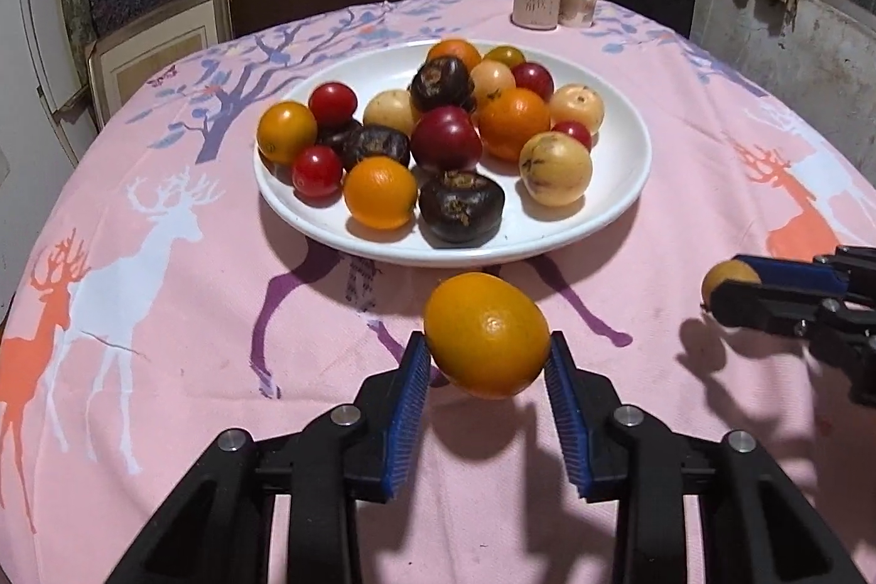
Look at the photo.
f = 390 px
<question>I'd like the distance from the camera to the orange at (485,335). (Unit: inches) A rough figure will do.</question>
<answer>4 in</answer>
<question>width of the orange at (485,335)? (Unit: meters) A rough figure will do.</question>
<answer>0.04 m</answer>
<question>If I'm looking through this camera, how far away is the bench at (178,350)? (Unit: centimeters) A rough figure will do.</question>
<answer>15 cm</answer>
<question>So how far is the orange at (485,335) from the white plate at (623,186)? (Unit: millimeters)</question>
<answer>137 mm</answer>
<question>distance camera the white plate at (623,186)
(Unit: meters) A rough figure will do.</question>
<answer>0.20 m</answer>
